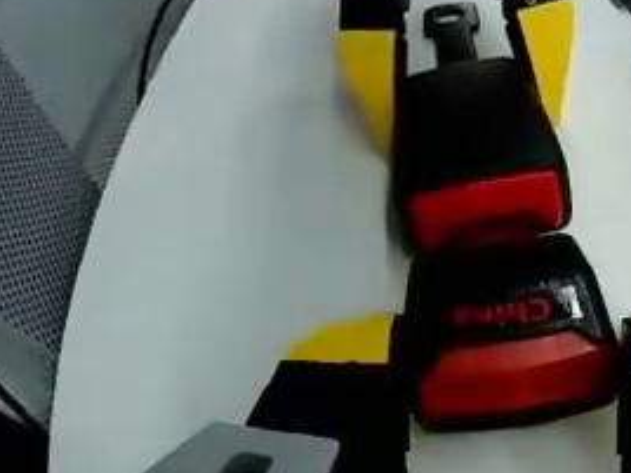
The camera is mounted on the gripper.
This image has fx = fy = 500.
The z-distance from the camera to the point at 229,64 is 289 mm.
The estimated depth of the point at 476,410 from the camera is 107 mm.
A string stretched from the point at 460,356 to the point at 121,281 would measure 158 mm.
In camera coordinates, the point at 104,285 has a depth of 214 mm.
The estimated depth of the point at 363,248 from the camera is 177 mm.
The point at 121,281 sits 212 mm from the camera.
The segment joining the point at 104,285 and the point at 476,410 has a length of 170 mm.
